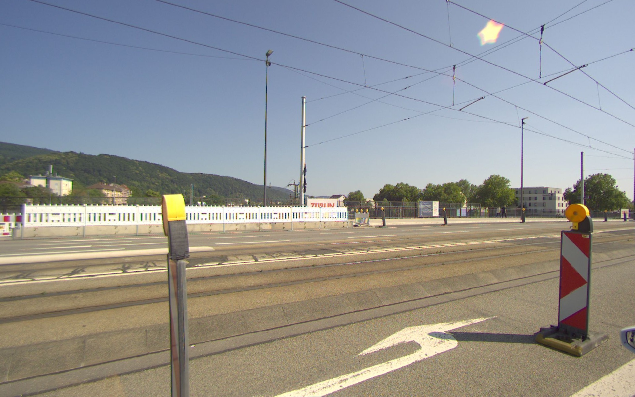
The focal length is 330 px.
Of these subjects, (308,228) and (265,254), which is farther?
(308,228)

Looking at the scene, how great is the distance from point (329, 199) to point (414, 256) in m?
24.4

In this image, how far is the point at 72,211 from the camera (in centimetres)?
1511

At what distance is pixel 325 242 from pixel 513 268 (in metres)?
5.31

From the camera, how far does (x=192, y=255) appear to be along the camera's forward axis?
25.6 ft

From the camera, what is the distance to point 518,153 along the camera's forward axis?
41.2 m

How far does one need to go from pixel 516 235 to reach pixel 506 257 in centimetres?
643

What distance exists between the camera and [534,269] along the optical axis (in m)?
7.08

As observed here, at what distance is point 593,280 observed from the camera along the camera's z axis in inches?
249

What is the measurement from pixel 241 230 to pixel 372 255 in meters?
12.1

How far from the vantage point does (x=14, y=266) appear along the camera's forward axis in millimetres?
6256

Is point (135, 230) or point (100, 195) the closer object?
point (135, 230)

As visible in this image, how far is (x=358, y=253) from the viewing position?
815 centimetres

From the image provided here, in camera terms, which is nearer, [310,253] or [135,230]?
[310,253]

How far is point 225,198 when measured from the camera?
27067mm

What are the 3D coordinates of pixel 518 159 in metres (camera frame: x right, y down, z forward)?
(25.16, -5.06, 41.19)

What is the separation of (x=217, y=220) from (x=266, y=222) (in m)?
2.93

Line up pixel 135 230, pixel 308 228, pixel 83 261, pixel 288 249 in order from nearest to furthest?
pixel 83 261 < pixel 288 249 < pixel 135 230 < pixel 308 228

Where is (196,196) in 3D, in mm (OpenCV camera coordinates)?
(-9821, -386, 25869)

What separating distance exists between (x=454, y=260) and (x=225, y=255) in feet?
17.3

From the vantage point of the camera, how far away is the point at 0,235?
14.6m

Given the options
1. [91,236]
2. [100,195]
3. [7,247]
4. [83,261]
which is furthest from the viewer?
[100,195]

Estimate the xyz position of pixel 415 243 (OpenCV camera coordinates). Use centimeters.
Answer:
(294, 127, 1001)
